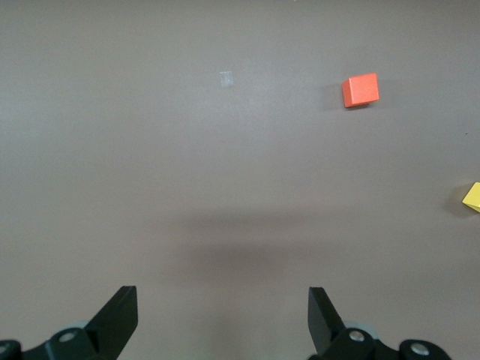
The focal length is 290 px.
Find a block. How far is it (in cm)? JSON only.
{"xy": [361, 88], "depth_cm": 52.6}
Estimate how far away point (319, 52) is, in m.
0.57
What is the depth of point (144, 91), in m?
0.59
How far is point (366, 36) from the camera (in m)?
0.56
